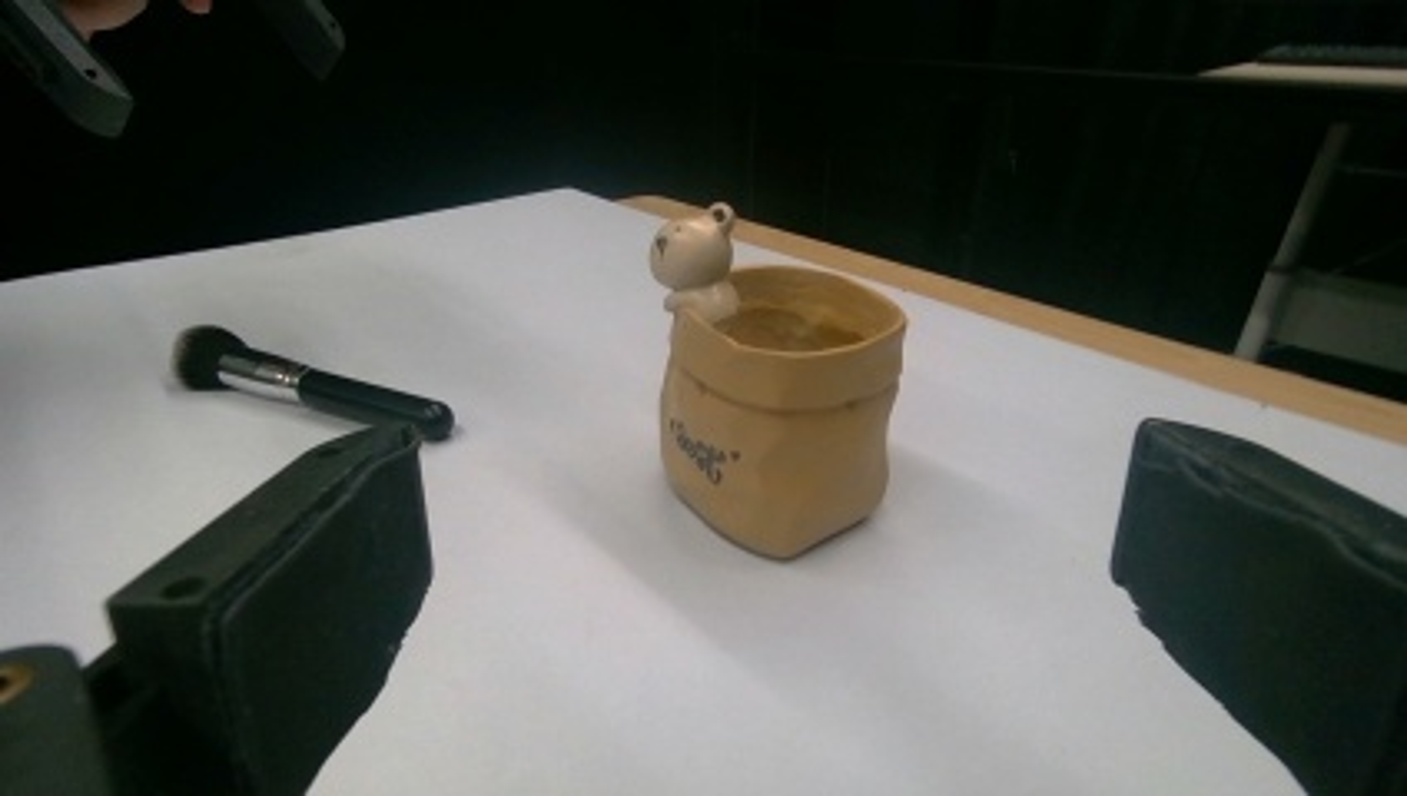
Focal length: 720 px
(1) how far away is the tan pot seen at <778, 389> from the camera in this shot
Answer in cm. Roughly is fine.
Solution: 21 cm
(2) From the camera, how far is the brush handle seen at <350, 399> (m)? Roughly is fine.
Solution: 0.31 m
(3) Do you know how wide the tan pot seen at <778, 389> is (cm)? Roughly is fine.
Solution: 8 cm
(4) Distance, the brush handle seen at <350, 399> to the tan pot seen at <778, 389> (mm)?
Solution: 206 mm
